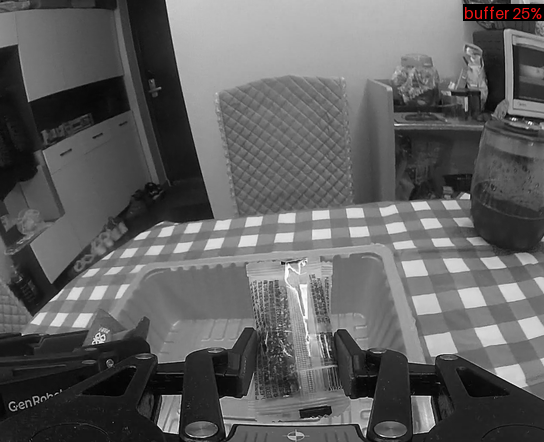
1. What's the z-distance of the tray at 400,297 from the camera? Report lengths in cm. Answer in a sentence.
The camera is separated from the tray at 400,297 by 23.8 centimeters.
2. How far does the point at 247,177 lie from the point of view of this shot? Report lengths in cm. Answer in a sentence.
From the lens, the point at 247,177 is about 112.4 centimeters away.
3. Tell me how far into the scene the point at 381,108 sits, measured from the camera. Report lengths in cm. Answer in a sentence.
Relative to the camera, the point at 381,108 sits at a depth of 89.7 centimeters.
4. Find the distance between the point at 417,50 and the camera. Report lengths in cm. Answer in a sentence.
The distance between the lens and the point at 417,50 is 103.2 centimeters.
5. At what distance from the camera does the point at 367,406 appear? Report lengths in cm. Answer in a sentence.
In camera coordinates, the point at 367,406 has a depth of 20.6 centimeters.
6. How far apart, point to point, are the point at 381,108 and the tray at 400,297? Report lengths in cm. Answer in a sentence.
Taking depth into account, the point at 381,108 and the tray at 400,297 are 80.7 centimeters apart.
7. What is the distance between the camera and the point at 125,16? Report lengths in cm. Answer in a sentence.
By my estimate, the point at 125,16 is 244.2 centimeters from the camera.
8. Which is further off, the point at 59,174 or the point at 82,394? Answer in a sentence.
As for the point at 59,174 and the point at 82,394, the farther away is the point at 59,174.
